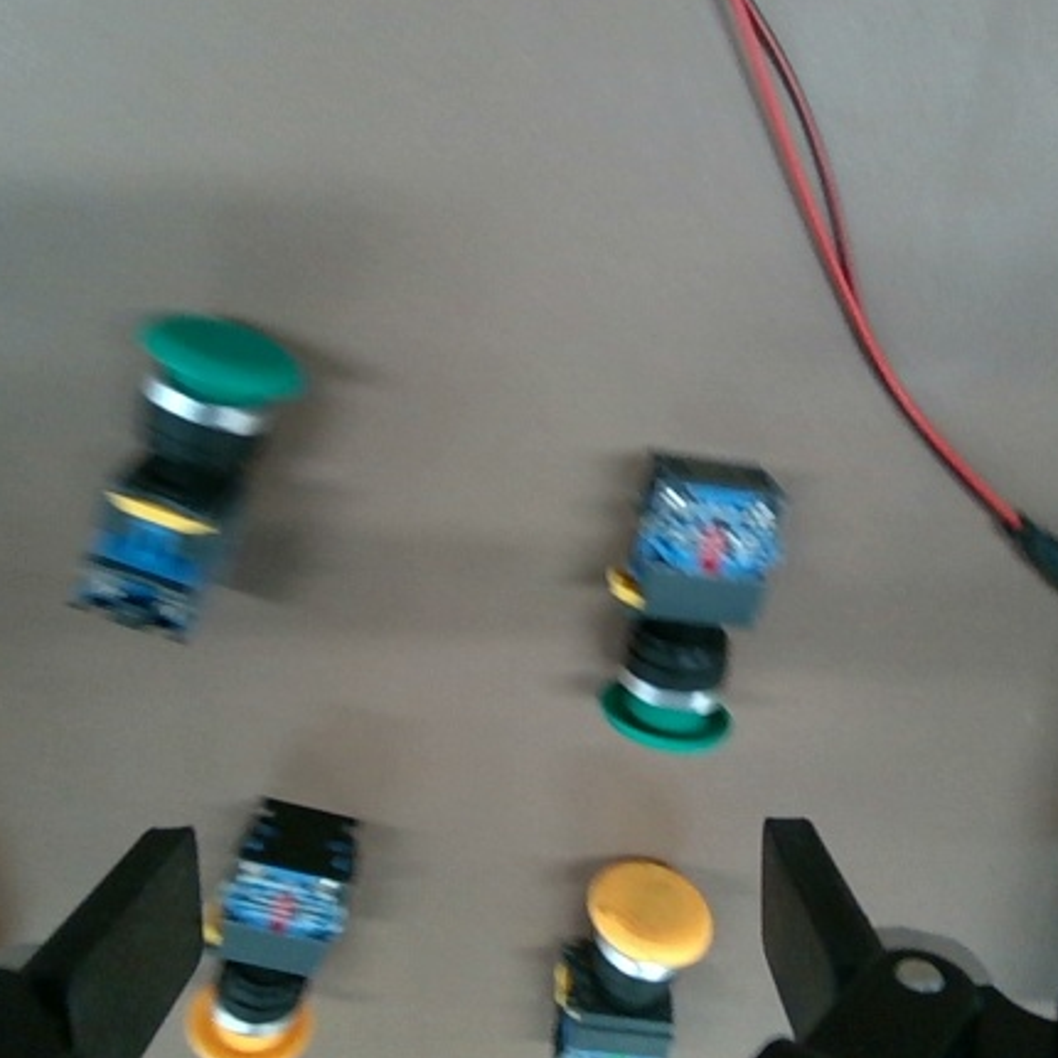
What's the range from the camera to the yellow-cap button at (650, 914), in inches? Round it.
Roughly 12 inches.
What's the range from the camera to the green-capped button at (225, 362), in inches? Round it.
Roughly 9 inches.
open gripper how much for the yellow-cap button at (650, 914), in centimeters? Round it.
I'd put it at 4 centimeters.
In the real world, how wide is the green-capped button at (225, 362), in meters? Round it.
Roughly 0.04 meters.
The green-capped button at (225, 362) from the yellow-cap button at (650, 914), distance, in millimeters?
approx 208 millimeters
